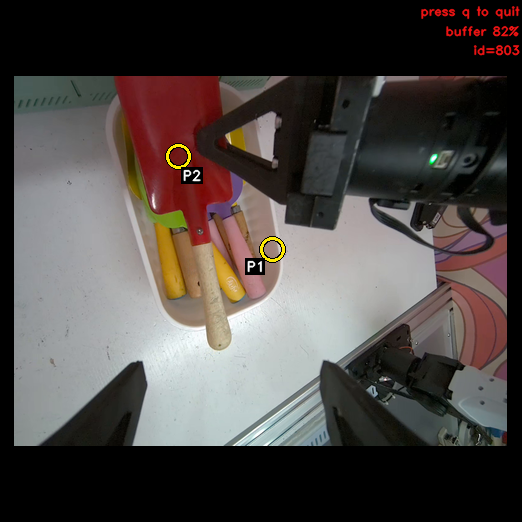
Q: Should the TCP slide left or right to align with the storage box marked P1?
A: right
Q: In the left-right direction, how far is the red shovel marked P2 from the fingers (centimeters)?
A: 4.0 cm to the left
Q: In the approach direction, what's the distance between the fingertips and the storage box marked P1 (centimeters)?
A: roughly 19.0 cm
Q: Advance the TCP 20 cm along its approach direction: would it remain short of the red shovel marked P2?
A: no
